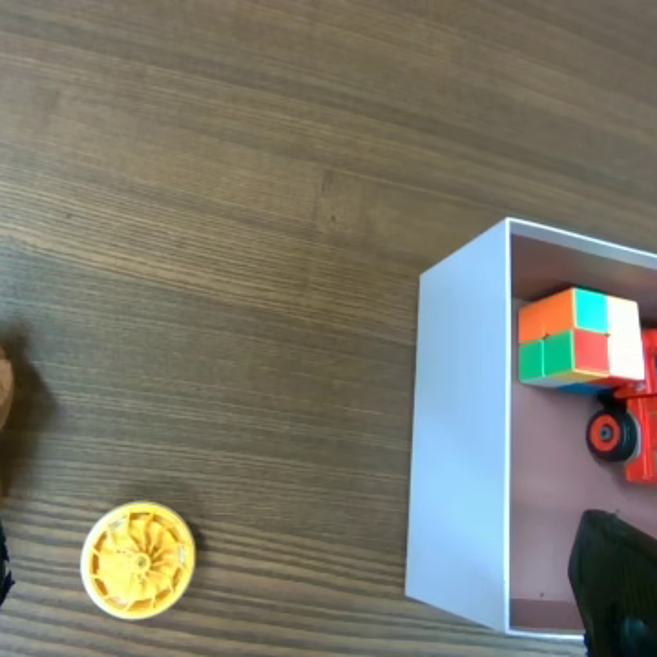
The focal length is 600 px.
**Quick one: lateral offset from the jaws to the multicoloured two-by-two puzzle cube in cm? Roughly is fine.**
right: 16

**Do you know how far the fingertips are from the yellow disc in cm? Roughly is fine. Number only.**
20

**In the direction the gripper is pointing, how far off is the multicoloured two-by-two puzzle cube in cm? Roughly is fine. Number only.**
23

